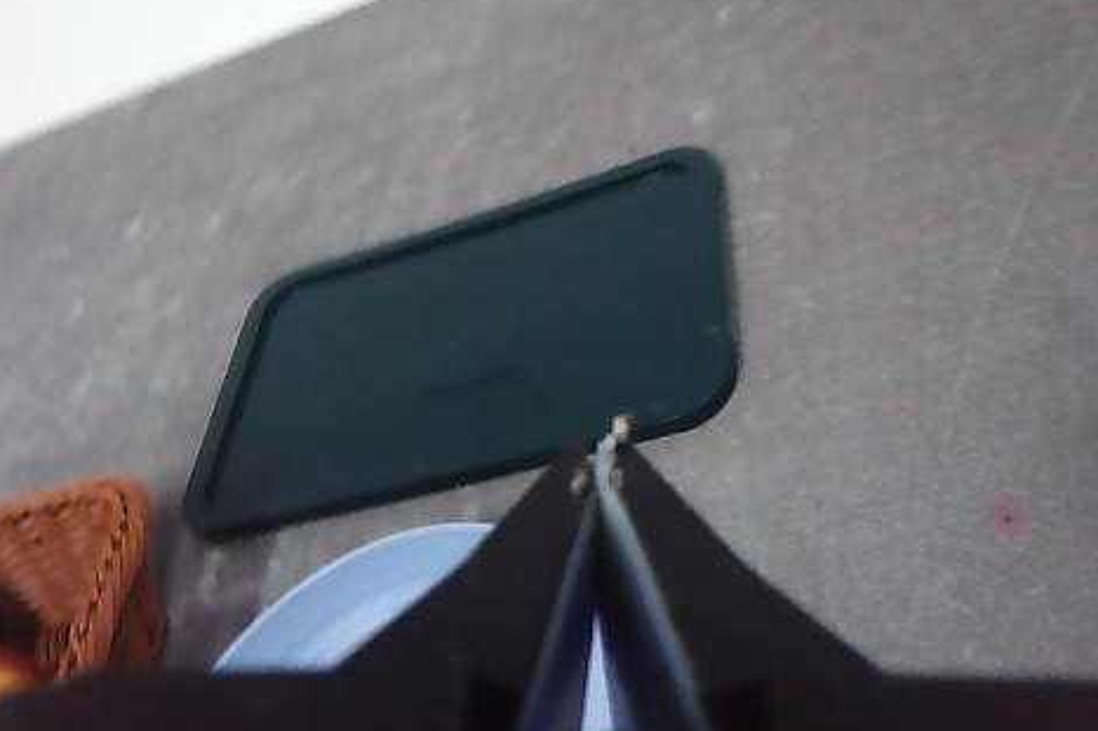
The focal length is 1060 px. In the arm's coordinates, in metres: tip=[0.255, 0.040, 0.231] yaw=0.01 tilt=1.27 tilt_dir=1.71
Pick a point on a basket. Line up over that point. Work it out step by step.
Basket: at (50, 565)
Spot straight below the gripper: below the picture
Gap right in the picture ~ -0.330 m
Gap up in the picture ~ 0.192 m
Picture right, in the arm's axes = (cos(yaw), sin(yaw)) = (cos(0.01), sin(0.01)) = (1.000, 0.010)
Picture up, in the arm's axes = (-sin(yaw), cos(yaw)) = (-0.010, 1.000)
Move = gap right * picture right + gap up * picture up = -0.330 * (1.000, 0.010) + 0.192 * (-0.010, 1.000) = (-0.332, 0.189) m
New position = tip + move = (0.255, 0.040) + (-0.332, 0.189) = (-0.077, 0.229) m
Distance to move = sqrt((-0.332)**2 + 0.189**2) = 0.382 m
Lined up to begin with (within 0.02 m)? 0.382 >= 0.02, so no
